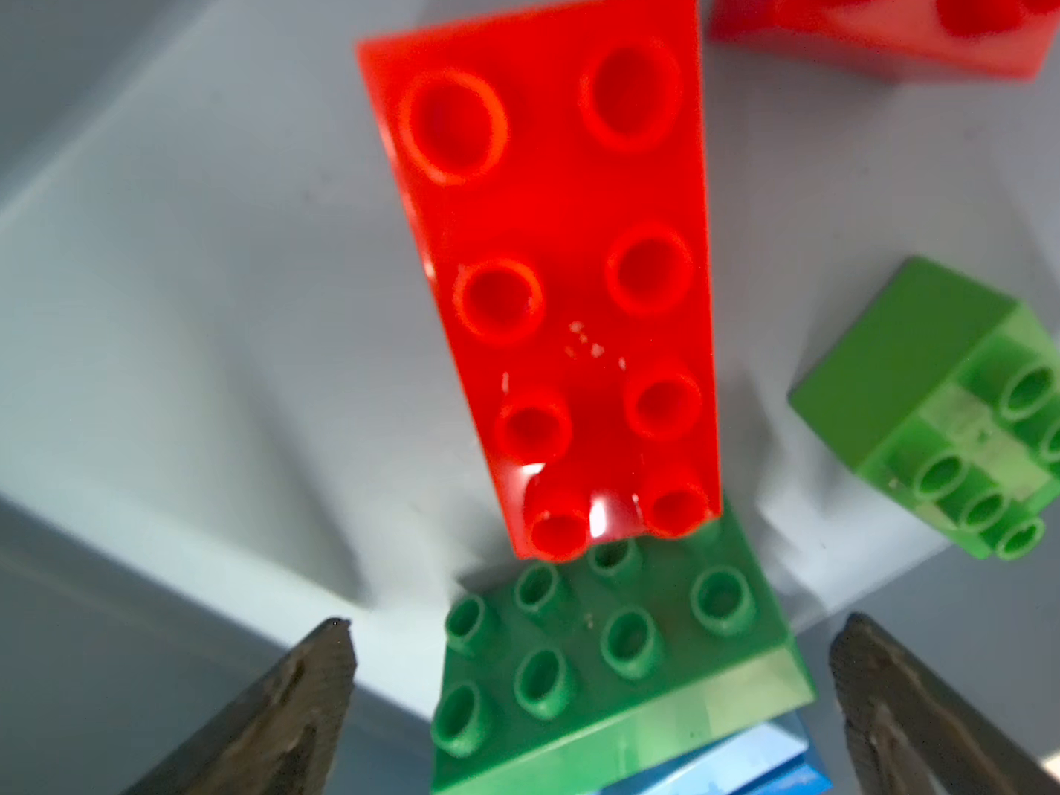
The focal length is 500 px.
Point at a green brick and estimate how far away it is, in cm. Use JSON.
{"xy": [610, 691], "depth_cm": 8.3}
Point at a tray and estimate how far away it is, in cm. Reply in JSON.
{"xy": [126, 303], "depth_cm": 6.8}
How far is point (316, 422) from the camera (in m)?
0.082
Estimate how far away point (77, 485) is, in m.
0.080
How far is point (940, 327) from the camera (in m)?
0.075
